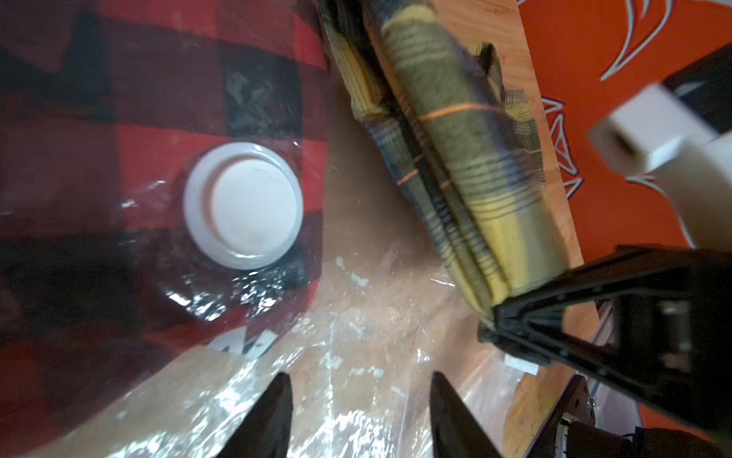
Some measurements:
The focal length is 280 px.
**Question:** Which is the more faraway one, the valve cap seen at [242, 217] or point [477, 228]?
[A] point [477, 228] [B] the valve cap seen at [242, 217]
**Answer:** [A]

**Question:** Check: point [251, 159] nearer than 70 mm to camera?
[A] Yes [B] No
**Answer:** [B]

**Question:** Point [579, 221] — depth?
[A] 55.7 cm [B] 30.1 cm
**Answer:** [A]

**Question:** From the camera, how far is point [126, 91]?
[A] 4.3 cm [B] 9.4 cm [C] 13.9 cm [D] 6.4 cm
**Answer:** [B]

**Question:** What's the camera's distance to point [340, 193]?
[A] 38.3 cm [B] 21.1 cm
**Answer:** [B]

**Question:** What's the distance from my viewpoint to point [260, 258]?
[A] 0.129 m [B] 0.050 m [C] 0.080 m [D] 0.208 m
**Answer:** [A]

